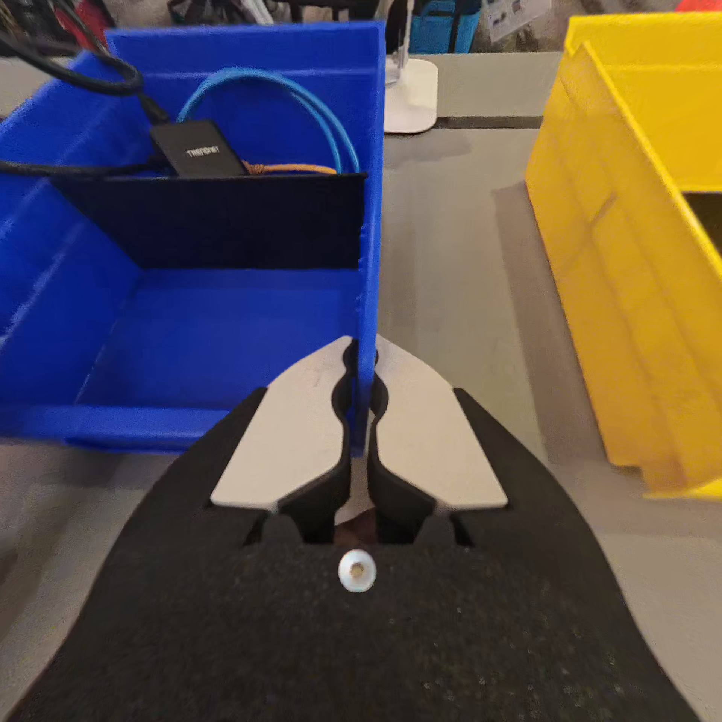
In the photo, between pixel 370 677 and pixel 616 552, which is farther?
pixel 616 552

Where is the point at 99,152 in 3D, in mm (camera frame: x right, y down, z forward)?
(-187, -150, 217)

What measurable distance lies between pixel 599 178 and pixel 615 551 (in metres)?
0.208

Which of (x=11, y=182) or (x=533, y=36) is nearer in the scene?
(x=11, y=182)

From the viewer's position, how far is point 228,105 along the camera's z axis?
0.255 meters

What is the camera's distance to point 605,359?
0.178 metres

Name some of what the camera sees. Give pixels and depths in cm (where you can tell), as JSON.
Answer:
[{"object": "switch", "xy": [197, 152], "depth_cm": 22.9}, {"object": "black divider", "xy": [211, 222], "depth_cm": 20.3}, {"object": "blue bin", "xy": [70, 242], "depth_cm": 19.7}, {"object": "yellow bin", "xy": [625, 273], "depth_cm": 16.0}, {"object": "blue cord", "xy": [315, 111]}]

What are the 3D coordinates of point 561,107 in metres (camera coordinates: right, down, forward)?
(0.143, -0.181, 0.216)

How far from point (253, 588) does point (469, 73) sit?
0.550m

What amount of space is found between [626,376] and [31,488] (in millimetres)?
352

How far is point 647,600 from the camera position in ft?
0.492

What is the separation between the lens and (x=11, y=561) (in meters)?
0.169

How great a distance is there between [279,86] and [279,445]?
29.6 centimetres

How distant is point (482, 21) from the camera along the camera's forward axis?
184.2cm

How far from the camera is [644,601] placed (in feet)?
0.491

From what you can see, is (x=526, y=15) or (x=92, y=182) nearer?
(x=92, y=182)

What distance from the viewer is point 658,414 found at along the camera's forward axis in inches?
5.53

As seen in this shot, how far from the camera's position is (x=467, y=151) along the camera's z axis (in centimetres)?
31.6
